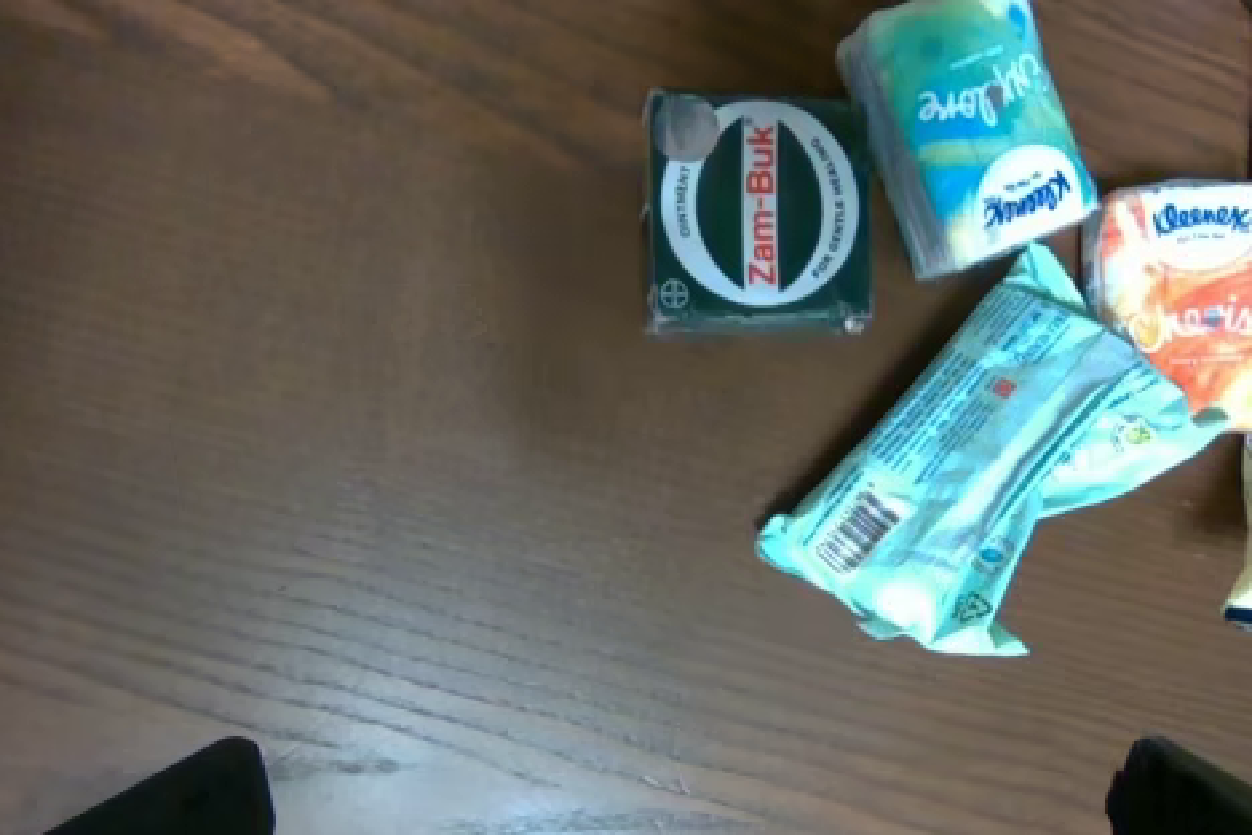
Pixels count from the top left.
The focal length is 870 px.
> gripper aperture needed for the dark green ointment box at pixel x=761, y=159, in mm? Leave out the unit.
61
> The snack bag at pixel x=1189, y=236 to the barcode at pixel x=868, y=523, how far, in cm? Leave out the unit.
12.7
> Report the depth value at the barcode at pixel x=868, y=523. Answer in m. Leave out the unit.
0.244
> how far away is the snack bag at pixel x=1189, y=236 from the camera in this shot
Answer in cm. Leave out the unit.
25.1
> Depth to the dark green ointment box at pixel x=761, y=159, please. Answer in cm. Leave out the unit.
23.6
